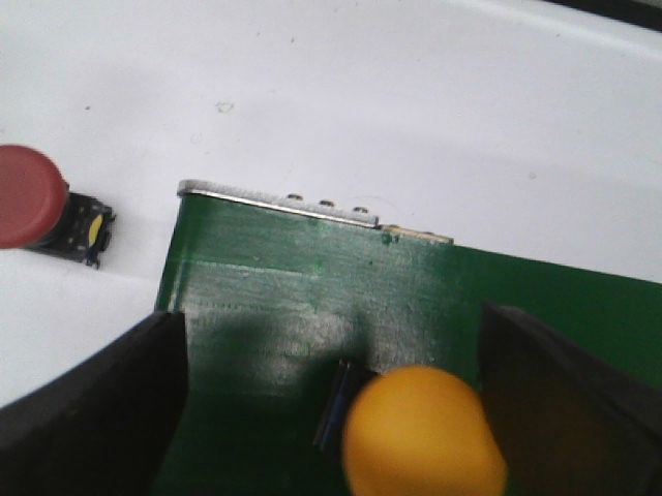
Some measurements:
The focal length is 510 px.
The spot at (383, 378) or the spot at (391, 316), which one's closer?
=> The spot at (383, 378)
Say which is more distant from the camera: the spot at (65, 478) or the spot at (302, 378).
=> The spot at (302, 378)
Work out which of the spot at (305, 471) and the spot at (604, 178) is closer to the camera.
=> The spot at (305, 471)
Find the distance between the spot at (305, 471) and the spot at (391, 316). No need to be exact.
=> 6 cm
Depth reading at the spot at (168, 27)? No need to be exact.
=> 29 cm
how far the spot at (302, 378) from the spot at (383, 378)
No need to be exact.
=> 7 cm
